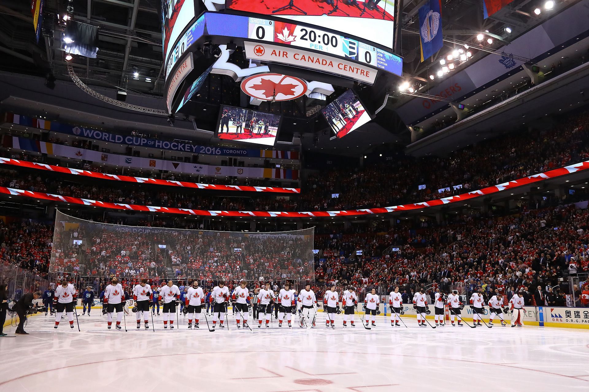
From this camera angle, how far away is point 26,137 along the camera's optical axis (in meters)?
42.9

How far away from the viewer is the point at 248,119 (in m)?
18.8

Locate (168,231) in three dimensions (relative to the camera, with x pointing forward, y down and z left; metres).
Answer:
(24.89, 1.94, 6.93)

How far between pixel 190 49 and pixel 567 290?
1935 centimetres

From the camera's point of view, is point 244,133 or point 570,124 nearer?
point 244,133

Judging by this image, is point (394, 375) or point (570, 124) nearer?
point (394, 375)

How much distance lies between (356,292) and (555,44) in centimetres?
2035

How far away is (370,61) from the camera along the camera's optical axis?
13219mm

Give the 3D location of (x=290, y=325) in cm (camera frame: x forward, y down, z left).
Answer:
(2019, 576, 17)

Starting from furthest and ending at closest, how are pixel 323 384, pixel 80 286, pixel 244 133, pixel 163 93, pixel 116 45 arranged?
pixel 163 93 → pixel 116 45 → pixel 80 286 → pixel 244 133 → pixel 323 384

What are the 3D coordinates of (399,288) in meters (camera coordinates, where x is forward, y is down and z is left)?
(32.31, 6.62, -7.46)

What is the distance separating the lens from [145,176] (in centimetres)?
4816

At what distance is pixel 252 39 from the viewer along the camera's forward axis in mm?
11969

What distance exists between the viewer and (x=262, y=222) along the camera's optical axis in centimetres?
5200

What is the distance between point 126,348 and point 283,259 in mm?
15187

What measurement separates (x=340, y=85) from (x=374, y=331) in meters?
9.78

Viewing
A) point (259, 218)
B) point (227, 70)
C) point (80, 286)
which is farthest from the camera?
point (259, 218)

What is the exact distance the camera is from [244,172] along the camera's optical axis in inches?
1966

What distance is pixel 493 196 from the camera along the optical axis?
37.8 metres

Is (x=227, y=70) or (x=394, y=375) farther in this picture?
(x=227, y=70)

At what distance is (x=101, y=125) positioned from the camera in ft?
152

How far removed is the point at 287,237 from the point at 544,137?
2194 cm

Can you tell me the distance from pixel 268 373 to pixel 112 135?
42768 millimetres
